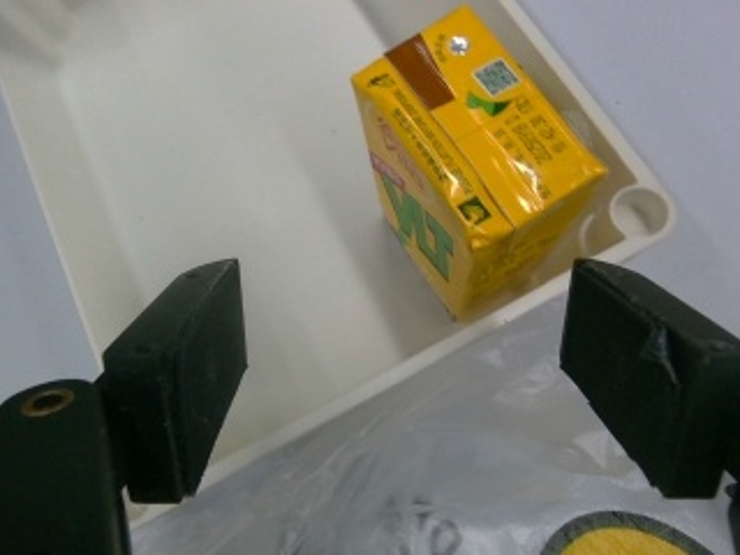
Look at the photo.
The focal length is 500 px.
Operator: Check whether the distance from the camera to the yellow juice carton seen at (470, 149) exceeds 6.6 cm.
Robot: yes
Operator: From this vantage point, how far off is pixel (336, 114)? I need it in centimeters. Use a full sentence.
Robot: The camera sees pixel (336, 114) at a depth of 26.0 cm.
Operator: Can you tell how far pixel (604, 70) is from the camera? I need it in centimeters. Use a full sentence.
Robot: From the viewpoint of this photo, pixel (604, 70) is 24.9 cm away.
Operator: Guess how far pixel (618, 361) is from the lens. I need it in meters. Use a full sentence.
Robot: Relative to the camera, pixel (618, 361) sits at a depth of 0.084 m.
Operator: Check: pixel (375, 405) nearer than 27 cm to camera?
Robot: yes
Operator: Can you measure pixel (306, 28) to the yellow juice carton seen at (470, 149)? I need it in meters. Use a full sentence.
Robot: The distance separating pixel (306, 28) and the yellow juice carton seen at (470, 149) is roughly 0.189 m.
